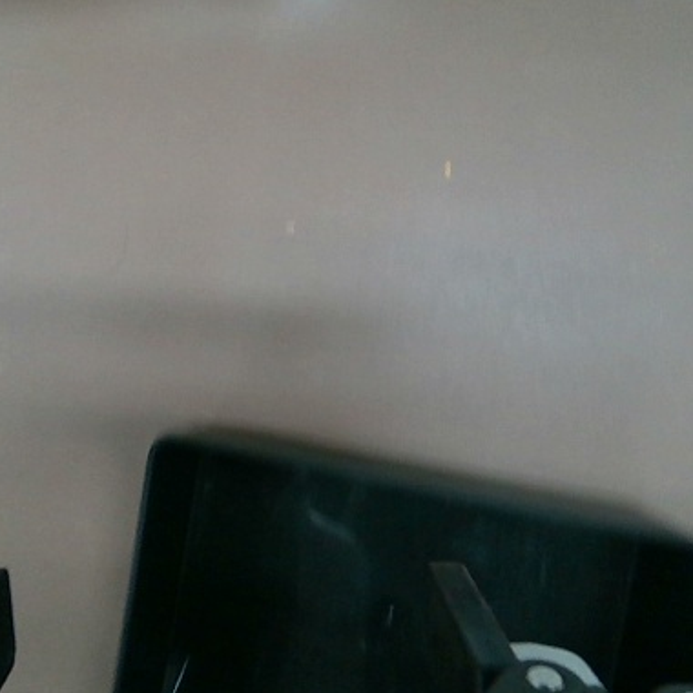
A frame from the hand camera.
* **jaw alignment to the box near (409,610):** Right 0.112 meters, then down 0.177 meters.
